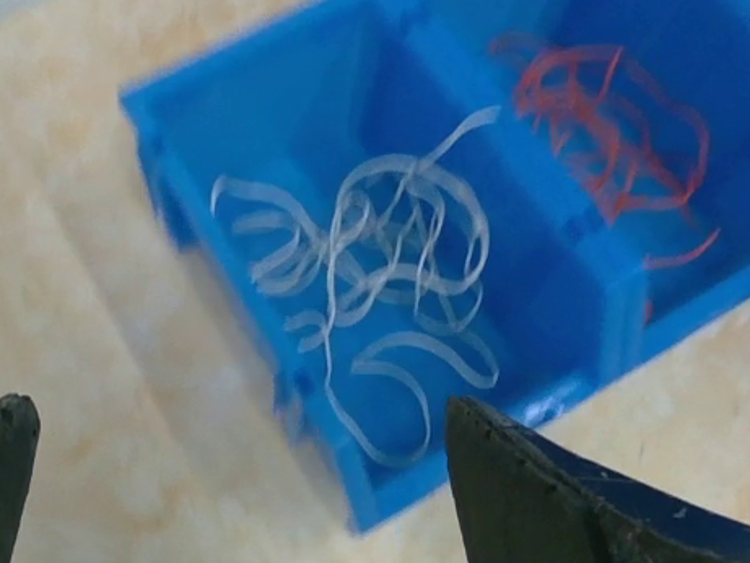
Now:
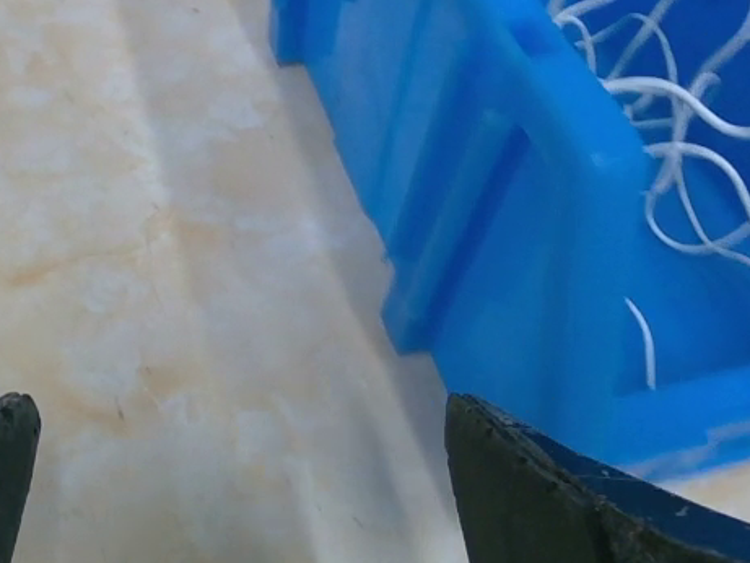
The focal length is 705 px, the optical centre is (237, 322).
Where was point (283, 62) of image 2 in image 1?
[183, 253]
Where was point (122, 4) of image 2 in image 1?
[64, 224]
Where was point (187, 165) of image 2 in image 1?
[146, 347]
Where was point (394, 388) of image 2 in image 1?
[295, 463]
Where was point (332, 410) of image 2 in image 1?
[266, 485]
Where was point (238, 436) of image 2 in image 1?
[221, 514]
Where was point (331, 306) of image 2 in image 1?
[251, 422]
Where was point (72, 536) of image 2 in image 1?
out of view
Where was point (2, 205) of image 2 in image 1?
[47, 408]
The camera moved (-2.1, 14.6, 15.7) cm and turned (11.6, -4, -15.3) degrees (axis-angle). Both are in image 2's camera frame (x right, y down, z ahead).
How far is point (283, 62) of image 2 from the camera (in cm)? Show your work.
Same point in image 1: (183, 253)
Lens distortion: small
Without the rotation = (183, 253) rotated by (-11.6, 4, 15.3) degrees = (233, 389)
Shift in y = 389 - 62 = 327 px
Pixels from centre = 389 - 322 = 67 px
Depth = (focal length * move down - pixels from centre * move ahead) / shift = (705 * 14.6 - 67 * 15.7) / 327 = (10293 - 1051.9) / 327 = 9241.1 / 327 = 28.3 cm
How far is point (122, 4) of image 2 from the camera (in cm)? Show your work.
Same point in image 1: (64, 224)
Lens distortion: small
Without the rotation = (64, 224) rotated by (-11.6, 4, 15.3) degrees = (129, 332)
Shift in y = 332 - 4 = 328 px
Pixels from centre = 332 - 322 = 10 px
Depth = (focal length * move down - pixels from centre * move ahead) / shift = (705 * 14.6 - 10 * 15.7) / 328 = (10293 - 157) / 328 = 10136 / 328 = 30.9 cm
